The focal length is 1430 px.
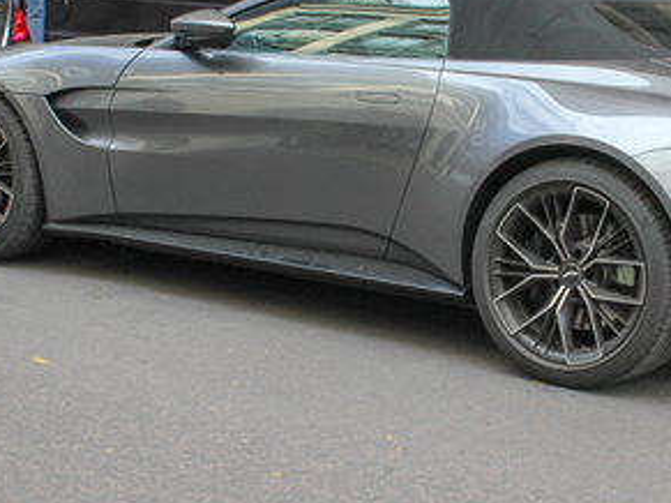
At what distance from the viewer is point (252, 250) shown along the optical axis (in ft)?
17.7

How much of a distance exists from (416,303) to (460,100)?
117 cm

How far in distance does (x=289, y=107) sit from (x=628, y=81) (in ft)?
4.15

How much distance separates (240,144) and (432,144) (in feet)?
2.78

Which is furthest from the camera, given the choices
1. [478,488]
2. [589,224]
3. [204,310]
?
[204,310]

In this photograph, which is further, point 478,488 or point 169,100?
point 169,100

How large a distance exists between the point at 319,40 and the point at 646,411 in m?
1.91

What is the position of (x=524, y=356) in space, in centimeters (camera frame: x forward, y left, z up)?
(466, -62, -34)

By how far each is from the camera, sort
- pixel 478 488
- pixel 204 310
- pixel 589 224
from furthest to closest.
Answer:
1. pixel 204 310
2. pixel 589 224
3. pixel 478 488

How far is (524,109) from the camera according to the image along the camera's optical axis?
4.67 metres

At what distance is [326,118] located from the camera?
5.10 m

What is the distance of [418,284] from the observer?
4915 millimetres

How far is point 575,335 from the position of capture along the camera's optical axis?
4.73 meters

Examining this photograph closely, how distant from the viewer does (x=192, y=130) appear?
5.49m

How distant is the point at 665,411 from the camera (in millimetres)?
4419

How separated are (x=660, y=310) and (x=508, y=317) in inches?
22.2

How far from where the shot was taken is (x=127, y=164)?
568 cm

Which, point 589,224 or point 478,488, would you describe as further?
point 589,224

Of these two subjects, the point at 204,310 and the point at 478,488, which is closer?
the point at 478,488

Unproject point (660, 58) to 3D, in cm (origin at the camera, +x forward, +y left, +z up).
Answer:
(490, -113, 67)

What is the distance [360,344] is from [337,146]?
710 millimetres

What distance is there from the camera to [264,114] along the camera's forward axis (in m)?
5.28

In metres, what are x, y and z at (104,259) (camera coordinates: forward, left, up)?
(6.30, 1.01, -0.03)
